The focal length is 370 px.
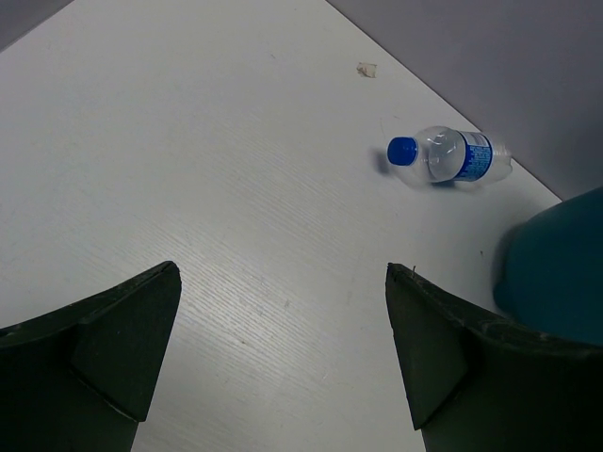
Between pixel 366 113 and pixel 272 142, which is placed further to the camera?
pixel 366 113

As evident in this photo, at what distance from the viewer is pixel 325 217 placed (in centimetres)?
37.8

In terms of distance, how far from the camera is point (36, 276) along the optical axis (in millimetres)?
272

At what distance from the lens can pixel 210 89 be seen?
0.370 meters

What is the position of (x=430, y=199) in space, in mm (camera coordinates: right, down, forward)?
(161, -36, 438)

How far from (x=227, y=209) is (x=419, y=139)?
0.723ft

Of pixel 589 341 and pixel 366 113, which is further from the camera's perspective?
pixel 366 113

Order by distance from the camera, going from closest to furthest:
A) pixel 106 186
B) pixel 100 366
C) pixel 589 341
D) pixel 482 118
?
pixel 100 366
pixel 106 186
pixel 589 341
pixel 482 118

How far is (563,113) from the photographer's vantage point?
0.438 m

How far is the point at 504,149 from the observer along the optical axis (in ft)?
1.411

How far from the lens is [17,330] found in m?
0.079

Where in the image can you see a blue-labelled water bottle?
(450, 157)

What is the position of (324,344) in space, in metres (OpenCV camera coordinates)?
(0.028, 0.106, 0.340)

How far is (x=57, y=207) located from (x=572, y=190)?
619 millimetres

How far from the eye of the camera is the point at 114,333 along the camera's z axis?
3.81 inches

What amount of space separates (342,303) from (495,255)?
0.225 metres

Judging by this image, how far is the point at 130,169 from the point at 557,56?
453 mm

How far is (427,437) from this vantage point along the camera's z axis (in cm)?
10.2
